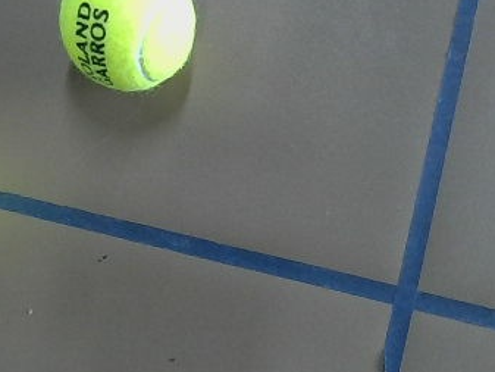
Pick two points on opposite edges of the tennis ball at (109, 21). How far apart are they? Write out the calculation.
True span ≈ 6.5 cm
Endpoints: (59, 21), (194, 21)
Span in pixels = 194 - 59 = 135 px
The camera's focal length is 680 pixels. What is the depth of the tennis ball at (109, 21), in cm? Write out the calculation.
Distance = focal length × true span / span in pixels = 680 × 6.5 / 135 = 32.7 cm
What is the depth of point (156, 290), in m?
0.36
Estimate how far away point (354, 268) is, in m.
0.35
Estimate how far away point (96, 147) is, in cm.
37.3
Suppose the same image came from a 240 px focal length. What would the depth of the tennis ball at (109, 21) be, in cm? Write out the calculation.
Distance = focal length × true span / span in pixels = 240 × 6.5 / 135 = 11.6 cm
